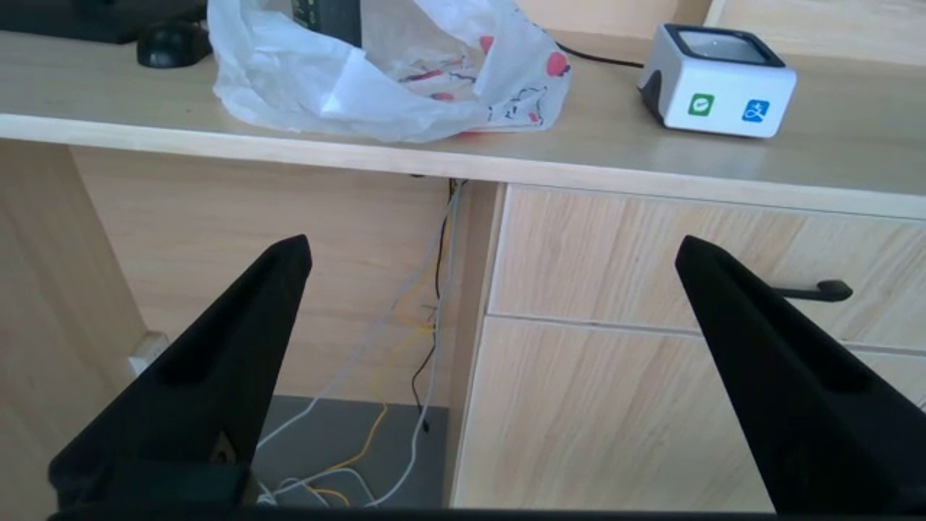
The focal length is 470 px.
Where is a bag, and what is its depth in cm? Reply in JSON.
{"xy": [457, 70], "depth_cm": 46.1}
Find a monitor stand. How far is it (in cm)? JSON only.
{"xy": [94, 20], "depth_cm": 49.9}
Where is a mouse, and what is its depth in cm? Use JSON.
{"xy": [175, 48], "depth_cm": 41.9}
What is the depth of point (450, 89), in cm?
42.1
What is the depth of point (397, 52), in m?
0.495
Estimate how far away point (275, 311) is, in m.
0.104
